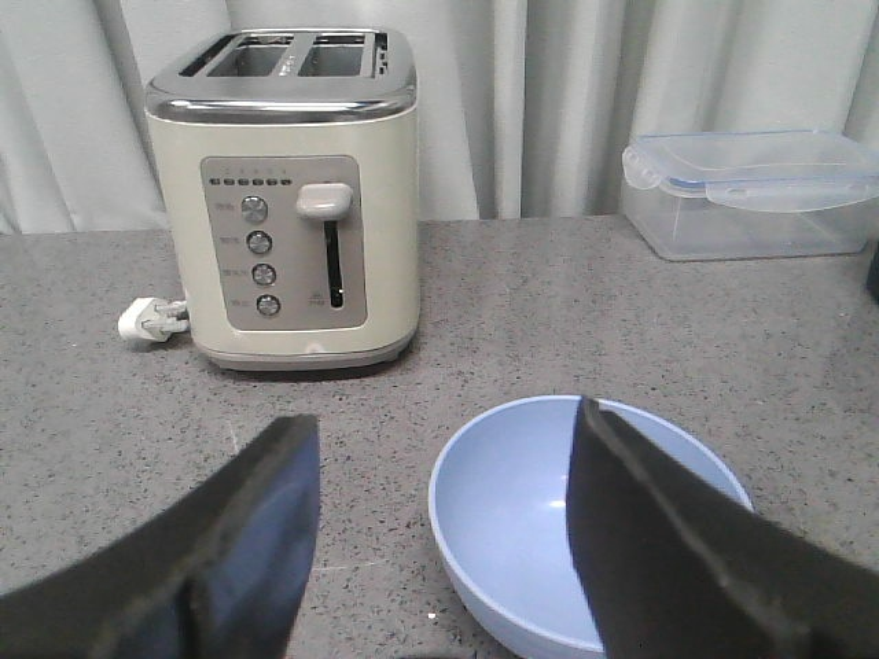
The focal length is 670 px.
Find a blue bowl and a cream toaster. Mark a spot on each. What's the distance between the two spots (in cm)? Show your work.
Blue bowl: pixel (499, 479), depth ≈ 33.4 cm
Cream toaster: pixel (282, 129), depth ≈ 34.8 cm
Gap across the image ≈ 20.9 cm
Depth gap = 34.8 - 33.4 = 1.4 cm
Total distance = √(gap across the image² + depth gap²) = √(20.9² + 1.4²) = 20.9 cm
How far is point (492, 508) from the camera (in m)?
0.328
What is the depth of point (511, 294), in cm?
53.8
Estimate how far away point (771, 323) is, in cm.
50.4
